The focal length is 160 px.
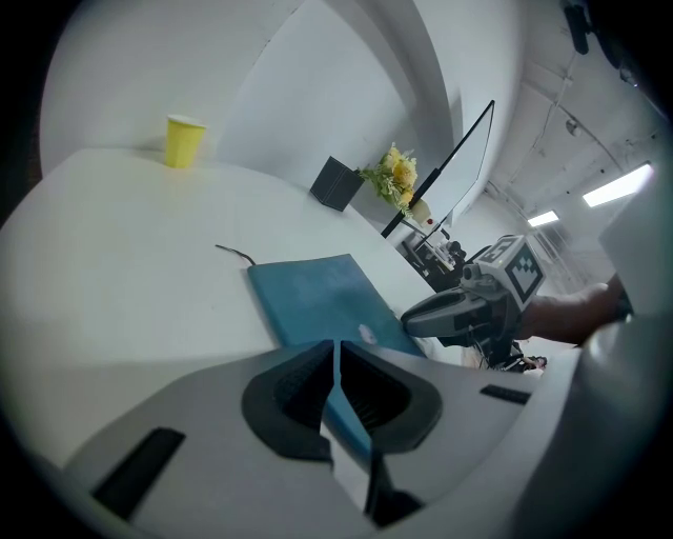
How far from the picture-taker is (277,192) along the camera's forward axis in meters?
0.313

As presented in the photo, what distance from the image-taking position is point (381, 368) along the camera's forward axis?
2.54 inches

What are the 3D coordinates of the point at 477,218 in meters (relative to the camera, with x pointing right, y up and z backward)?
(4.299, 1.480, -3.764)

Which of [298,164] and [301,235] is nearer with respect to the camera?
[301,235]

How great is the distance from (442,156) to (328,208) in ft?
4.601

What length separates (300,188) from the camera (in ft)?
1.364

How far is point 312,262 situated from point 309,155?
0.573m

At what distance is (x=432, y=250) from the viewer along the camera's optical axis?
7.153ft

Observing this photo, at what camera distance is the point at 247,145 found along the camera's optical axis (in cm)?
38.4

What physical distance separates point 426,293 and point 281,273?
405 millimetres

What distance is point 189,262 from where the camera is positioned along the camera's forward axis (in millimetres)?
106

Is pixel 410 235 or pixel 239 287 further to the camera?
pixel 410 235

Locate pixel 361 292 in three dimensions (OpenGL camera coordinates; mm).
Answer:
(31, -32, -200)

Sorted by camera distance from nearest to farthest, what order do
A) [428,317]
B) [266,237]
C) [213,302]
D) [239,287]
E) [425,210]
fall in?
[213,302] < [239,287] < [428,317] < [266,237] < [425,210]

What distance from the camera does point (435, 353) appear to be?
210 mm

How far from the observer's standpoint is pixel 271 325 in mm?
116

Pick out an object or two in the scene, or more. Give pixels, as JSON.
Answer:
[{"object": "thin dark cord", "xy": [237, 252]}]

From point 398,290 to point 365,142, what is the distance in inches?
28.31
